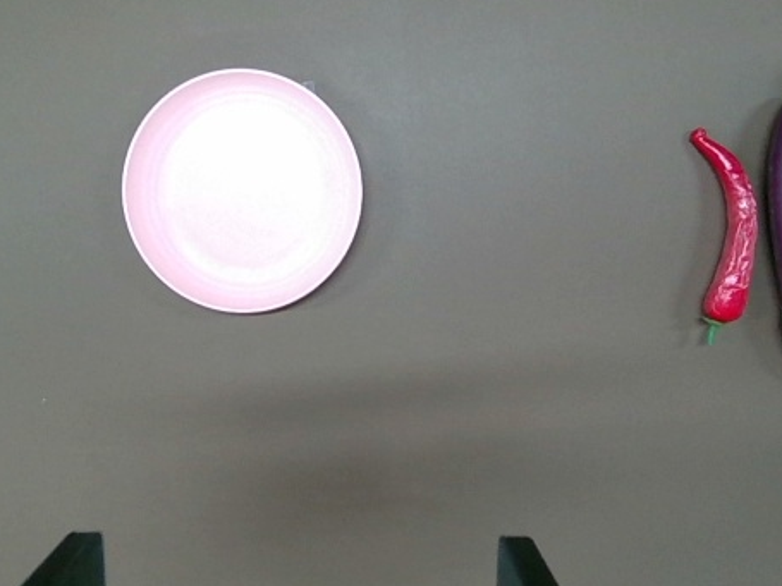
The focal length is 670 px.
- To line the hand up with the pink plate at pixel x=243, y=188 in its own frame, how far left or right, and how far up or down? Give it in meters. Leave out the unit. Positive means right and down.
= (-0.077, -0.119)
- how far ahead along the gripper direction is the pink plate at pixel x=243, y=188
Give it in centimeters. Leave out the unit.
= 40.9
